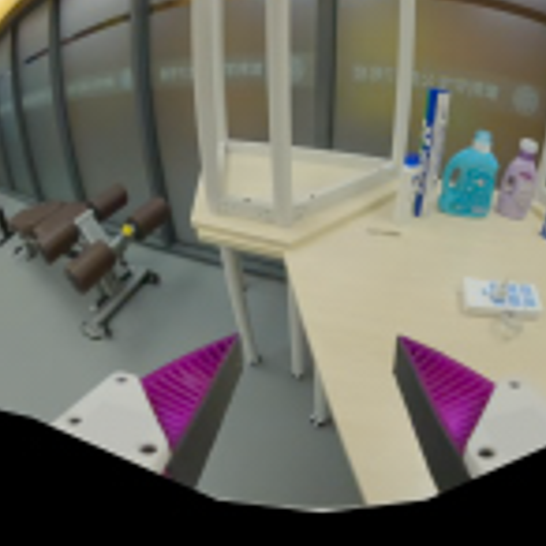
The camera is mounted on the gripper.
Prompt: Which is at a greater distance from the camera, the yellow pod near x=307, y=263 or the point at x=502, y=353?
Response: yellow pod not found

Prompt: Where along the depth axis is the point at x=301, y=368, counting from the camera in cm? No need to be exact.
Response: 133

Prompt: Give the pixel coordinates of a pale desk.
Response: x=372, y=304

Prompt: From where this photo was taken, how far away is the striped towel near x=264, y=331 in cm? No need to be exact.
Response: not in frame

